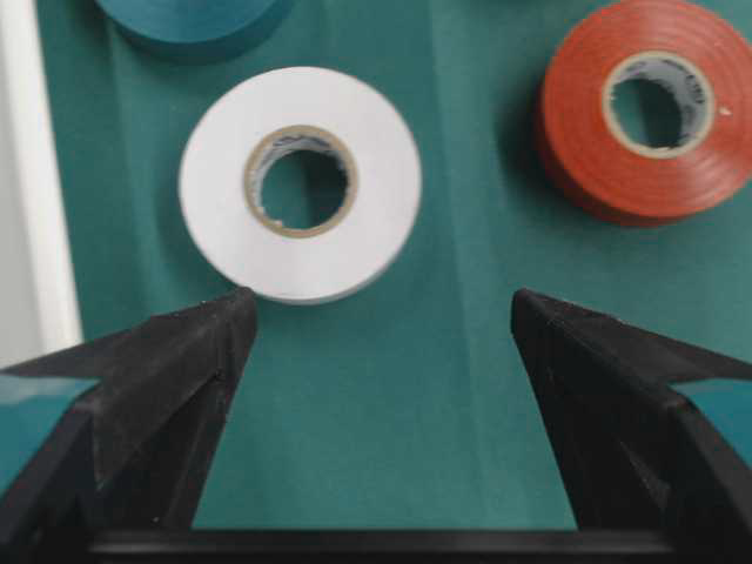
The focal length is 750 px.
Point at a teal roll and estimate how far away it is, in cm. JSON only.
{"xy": [196, 32], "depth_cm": 24.4}
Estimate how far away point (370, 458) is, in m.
0.24
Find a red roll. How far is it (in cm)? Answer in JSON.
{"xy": [675, 44], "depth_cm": 24.1}
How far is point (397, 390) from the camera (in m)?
0.25
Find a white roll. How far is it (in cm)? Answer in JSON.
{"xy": [280, 112], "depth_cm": 23.9}
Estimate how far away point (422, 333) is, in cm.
24.8
